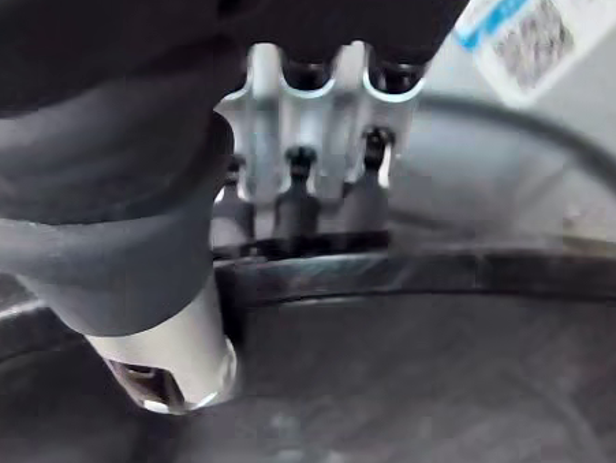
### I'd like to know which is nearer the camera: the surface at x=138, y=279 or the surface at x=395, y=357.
The surface at x=138, y=279.

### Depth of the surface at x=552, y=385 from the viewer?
6.4 in.

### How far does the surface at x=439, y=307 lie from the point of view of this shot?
5.3 in.

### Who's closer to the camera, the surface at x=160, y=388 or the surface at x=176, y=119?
The surface at x=176, y=119.

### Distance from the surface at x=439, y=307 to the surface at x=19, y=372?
5.6 in.

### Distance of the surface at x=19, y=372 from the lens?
5.4 in.

